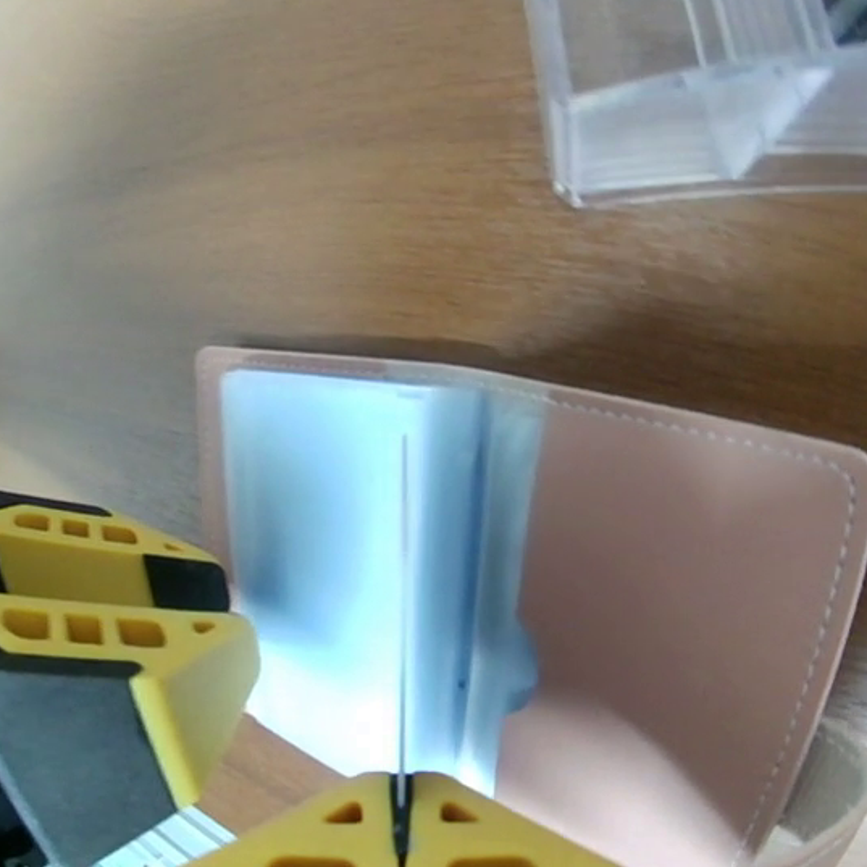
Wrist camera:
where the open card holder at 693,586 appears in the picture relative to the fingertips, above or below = above
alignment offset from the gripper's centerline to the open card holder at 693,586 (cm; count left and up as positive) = -3.7, 2.4
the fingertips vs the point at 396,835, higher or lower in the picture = higher
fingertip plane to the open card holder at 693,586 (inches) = 0.6
